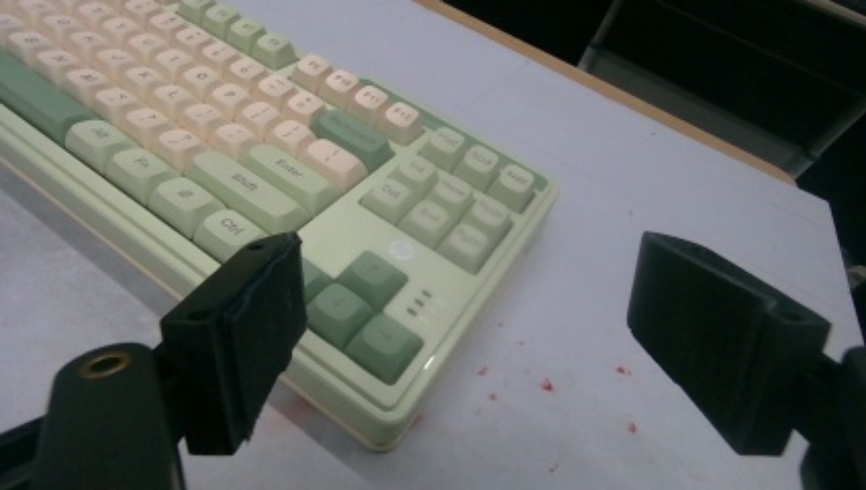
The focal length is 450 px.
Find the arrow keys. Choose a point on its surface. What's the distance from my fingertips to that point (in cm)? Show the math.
Where the fingertips would meet: pixel (467, 270), depth ≈ 11.2 cm
Arrow keys: pixel (362, 307), depth ≈ 14.8 cm
Ahead = object depth − fingertip depth = 14.8 − 11.2 = 3.6 cm
Right of the fingertips ≈ -3.2 cm
Down from the fingertips ≈ 1.4 cm
Straight-line distance = √(ahead² + right² + down²) = √(3.6² + (-3.2)² + 1.4²) = 5.0 cm
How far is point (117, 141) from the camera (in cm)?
16.9
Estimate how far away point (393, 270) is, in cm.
16.2
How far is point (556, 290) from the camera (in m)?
0.220
